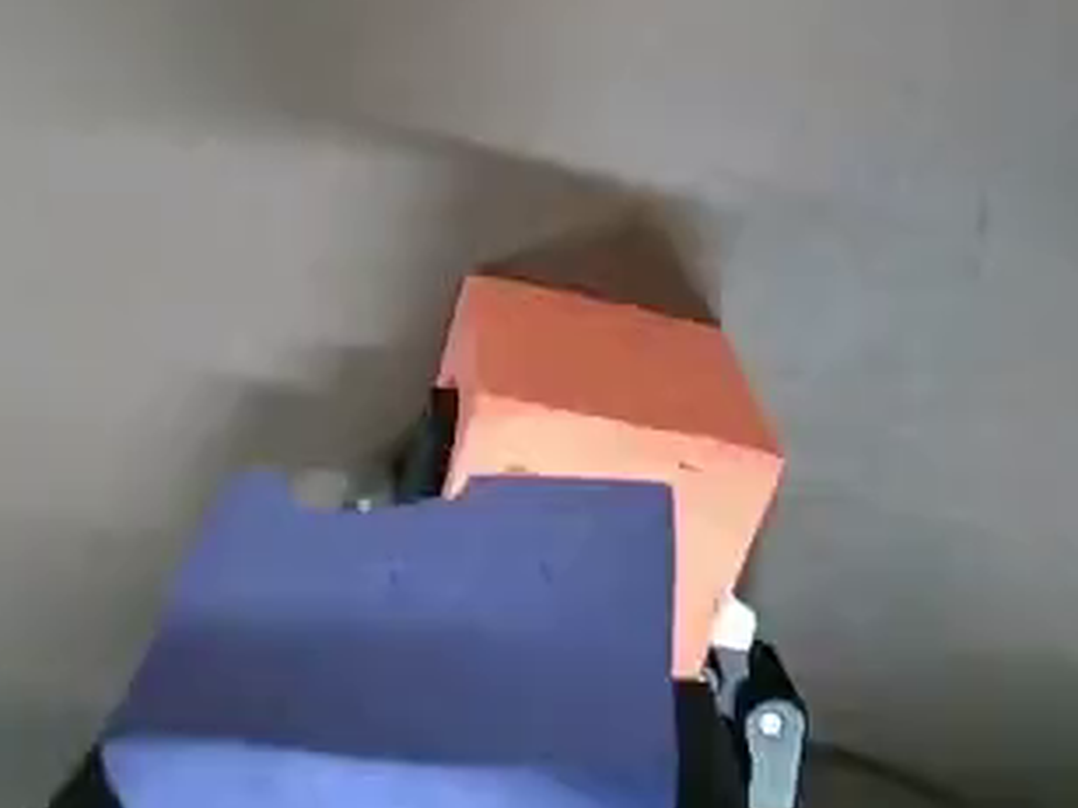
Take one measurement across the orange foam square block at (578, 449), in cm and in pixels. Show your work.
True size ≈ 5.6 cm
Edge pixels: (461, 399), (756, 526)
Size in pixels = √((756 − 461)² + (526 − 399)²) = 321 px
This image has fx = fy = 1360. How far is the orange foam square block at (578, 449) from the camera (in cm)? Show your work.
Depth = focal length × true size ÷ size in pixels = 1360 × 5.6 ÷ 321 = 23.7 cm
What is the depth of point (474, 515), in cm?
16.5
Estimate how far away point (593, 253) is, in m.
0.30
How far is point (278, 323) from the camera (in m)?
0.30
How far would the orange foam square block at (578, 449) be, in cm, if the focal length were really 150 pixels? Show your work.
Depth = focal length × true size ÷ size in pixels = 150 × 5.6 ÷ 321 = 2.6 cm
